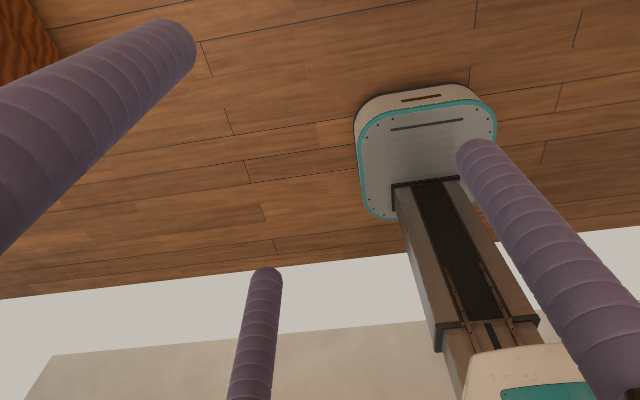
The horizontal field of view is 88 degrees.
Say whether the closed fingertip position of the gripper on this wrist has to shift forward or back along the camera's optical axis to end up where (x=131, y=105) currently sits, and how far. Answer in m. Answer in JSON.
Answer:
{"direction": "back", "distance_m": 0.073}

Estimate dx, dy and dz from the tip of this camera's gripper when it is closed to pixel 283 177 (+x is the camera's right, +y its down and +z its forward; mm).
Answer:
(-172, -97, 1458)

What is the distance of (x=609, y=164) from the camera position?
1555 mm

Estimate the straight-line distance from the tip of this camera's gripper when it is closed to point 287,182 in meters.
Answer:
1.486

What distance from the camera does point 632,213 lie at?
174.1 centimetres

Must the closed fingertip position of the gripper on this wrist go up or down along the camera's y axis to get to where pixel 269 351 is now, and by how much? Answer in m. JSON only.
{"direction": "down", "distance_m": 0.075}

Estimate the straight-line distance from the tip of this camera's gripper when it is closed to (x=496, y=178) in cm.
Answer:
7.1

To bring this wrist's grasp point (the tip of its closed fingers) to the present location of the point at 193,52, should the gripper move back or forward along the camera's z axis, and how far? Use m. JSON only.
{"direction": "back", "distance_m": 0.040}

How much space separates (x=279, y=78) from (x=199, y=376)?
2104 mm

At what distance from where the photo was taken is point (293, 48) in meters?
1.240

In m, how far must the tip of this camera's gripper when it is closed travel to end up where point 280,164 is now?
1.433

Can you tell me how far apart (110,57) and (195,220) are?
181.7 cm

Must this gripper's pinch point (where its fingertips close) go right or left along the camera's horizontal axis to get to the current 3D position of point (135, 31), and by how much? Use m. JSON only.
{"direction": "left", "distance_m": 0.042}

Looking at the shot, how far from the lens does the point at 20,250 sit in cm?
190.9

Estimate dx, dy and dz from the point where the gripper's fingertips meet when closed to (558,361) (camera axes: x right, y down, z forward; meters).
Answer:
(0.395, 0.276, 0.399)

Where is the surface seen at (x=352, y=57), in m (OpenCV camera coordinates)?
(0.124, -0.544, 1.260)

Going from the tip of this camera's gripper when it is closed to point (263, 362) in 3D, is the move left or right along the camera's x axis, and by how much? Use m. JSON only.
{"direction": "left", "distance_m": 0.018}

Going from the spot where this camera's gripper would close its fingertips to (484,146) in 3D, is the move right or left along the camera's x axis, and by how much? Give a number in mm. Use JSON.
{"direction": "right", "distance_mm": 64}

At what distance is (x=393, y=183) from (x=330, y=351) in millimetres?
1507

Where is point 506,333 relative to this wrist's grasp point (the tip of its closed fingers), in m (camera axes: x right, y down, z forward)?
(0.451, 0.331, 0.650)
